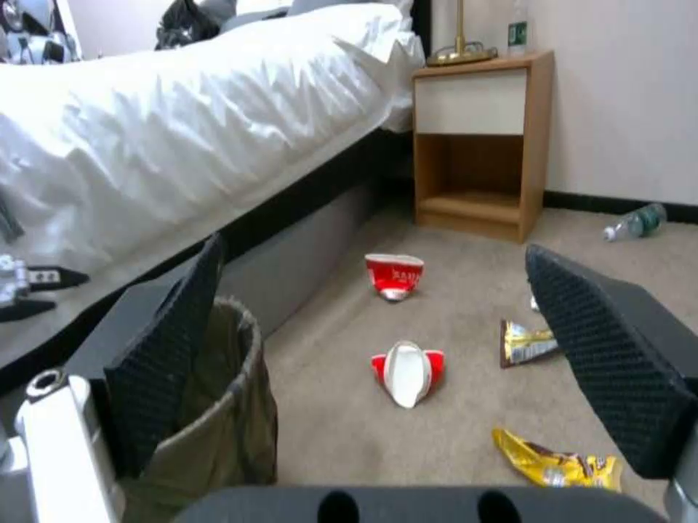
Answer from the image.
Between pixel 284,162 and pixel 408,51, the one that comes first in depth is pixel 284,162.
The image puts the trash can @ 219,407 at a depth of 364 mm.
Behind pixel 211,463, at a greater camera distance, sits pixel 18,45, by 1736 mm.
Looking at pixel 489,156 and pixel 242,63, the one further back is pixel 489,156.
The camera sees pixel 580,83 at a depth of 1173 mm.
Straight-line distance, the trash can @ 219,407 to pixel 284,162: 570 mm.
